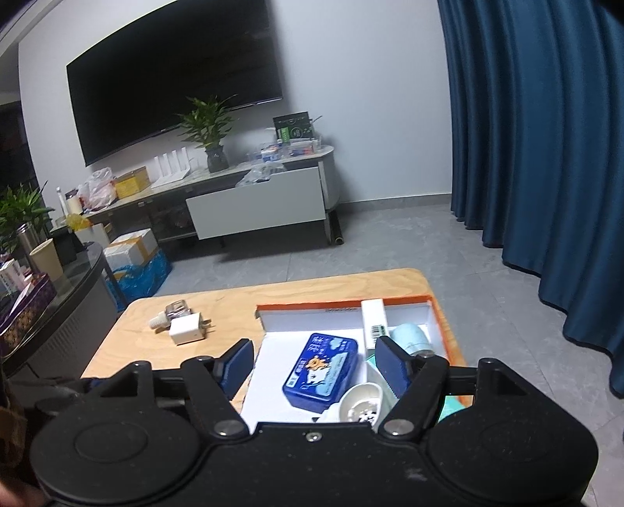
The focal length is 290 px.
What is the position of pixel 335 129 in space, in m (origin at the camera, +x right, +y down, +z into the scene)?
(0.111, -0.755, 1.389)

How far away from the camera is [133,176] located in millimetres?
1319

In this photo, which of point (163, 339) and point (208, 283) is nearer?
point (163, 339)

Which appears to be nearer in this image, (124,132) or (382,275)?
(382,275)

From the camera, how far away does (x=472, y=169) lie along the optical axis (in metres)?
1.127

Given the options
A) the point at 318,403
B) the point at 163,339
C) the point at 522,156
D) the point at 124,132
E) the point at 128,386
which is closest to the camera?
the point at 128,386

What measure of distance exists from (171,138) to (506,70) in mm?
1658

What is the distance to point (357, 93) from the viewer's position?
4.158ft

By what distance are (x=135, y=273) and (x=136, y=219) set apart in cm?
34.9

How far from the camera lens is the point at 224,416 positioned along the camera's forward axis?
0.198ft

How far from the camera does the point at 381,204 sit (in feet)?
5.280

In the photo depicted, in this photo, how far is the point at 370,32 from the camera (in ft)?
3.484

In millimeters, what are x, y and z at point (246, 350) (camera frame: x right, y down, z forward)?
(-28, 32, 116)

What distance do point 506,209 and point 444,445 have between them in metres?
1.298

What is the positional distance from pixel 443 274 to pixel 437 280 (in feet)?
0.157

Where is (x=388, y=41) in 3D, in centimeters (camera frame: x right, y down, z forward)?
(37.5, -117.5, 108.2)

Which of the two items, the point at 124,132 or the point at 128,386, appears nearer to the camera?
the point at 128,386

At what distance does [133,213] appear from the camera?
128.3 centimetres

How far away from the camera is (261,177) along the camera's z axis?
113.4 centimetres

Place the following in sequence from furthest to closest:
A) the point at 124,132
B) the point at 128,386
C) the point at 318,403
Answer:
the point at 124,132 > the point at 318,403 > the point at 128,386

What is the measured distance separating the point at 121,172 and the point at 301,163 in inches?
47.83

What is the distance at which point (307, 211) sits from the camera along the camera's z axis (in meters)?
1.178

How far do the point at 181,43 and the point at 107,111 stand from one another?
601mm
